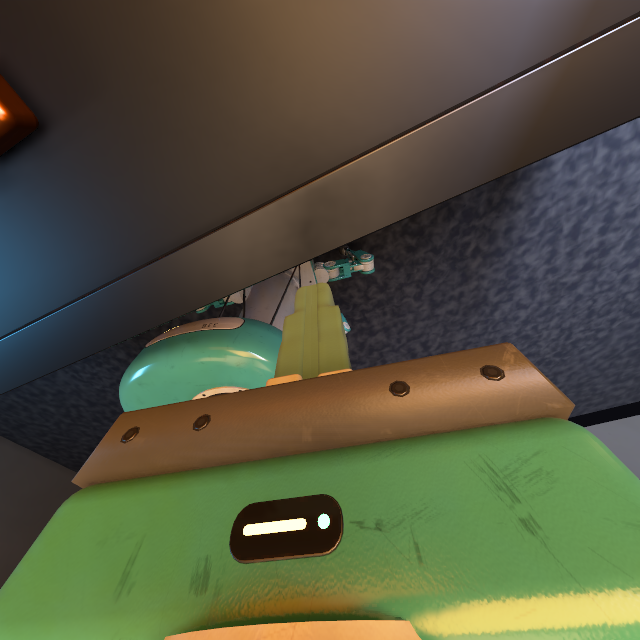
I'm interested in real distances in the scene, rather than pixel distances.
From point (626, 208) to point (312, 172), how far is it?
1.600m

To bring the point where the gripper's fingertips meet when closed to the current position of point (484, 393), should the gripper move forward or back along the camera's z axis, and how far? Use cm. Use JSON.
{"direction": "back", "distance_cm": 10.0}

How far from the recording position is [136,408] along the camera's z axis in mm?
435

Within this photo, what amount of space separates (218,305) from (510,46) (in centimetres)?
99.1

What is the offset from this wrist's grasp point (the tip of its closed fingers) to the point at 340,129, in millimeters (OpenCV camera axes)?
(19, -144, 53)

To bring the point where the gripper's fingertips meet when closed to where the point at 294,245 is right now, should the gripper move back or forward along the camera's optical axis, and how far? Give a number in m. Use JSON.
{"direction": "forward", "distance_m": 0.075}

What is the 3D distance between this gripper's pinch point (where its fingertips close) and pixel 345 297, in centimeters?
113.3

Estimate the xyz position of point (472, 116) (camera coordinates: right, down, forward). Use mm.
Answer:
(110, -146, 179)

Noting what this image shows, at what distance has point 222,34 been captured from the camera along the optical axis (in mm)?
174

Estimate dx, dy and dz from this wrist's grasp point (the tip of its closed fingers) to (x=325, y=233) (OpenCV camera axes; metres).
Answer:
(0.007, -0.064, 0.070)

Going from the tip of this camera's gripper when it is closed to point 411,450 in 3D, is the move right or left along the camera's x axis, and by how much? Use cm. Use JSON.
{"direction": "right", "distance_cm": 2.0}

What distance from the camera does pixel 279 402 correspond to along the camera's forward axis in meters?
0.063

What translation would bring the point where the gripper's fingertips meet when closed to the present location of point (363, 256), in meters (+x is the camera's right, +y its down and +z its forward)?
(0.164, -0.223, 0.770)

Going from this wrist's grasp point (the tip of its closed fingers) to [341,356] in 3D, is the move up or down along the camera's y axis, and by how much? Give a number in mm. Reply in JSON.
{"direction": "down", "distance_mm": 26}

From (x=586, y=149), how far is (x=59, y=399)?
3.071 metres

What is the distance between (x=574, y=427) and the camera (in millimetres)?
43

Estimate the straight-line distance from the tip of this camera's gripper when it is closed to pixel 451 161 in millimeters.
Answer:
158

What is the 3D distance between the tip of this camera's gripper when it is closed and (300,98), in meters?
0.165

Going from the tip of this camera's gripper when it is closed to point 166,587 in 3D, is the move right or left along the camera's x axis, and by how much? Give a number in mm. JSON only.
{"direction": "left", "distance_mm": 21}

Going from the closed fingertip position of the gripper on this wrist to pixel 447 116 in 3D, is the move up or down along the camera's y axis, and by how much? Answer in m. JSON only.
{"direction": "up", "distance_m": 0.133}
